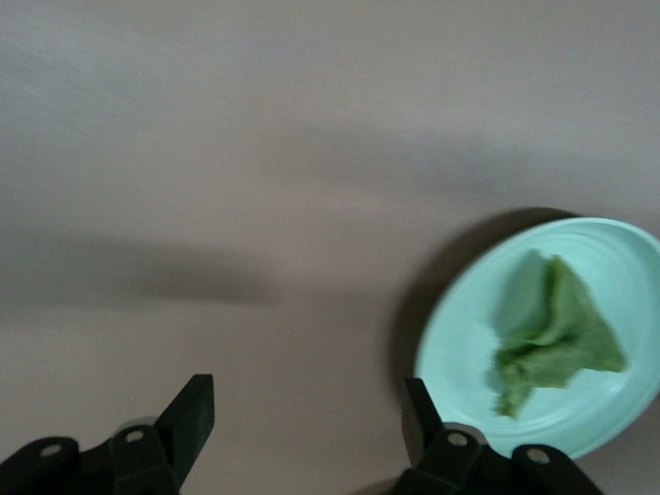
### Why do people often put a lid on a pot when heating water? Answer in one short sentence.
A lid keeps the heat in so the water boils sooner.

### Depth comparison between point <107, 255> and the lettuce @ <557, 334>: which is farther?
The lettuce @ <557, 334>.

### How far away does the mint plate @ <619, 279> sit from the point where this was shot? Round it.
11 inches.

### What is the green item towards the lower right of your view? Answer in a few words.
A piece of lettuce

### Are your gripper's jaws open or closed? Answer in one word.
Open

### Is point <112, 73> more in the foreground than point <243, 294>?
Yes.

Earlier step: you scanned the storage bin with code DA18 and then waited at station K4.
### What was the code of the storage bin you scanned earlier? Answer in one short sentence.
The storage bin's code was DA18.

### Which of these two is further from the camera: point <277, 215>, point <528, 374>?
Point <528, 374>.

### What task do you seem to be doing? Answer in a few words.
Moving lettuce on or off a plate

